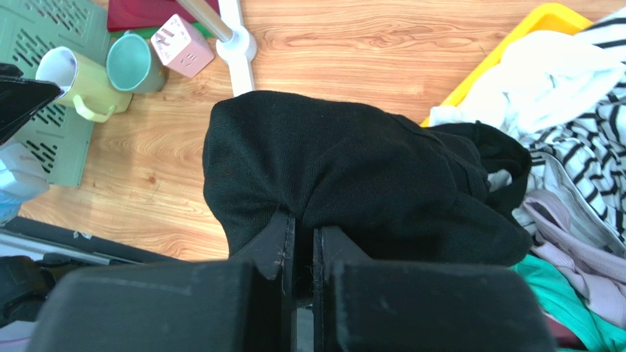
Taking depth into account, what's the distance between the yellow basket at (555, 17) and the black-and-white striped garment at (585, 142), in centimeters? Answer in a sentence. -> I'd say 13.3 cm.
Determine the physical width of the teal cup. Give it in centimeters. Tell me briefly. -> About 9.8 cm, judging by the image.
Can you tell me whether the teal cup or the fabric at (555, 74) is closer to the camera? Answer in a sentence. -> It looks like the fabric is nearer.
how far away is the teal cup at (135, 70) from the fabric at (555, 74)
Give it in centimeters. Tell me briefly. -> About 59.2 cm.
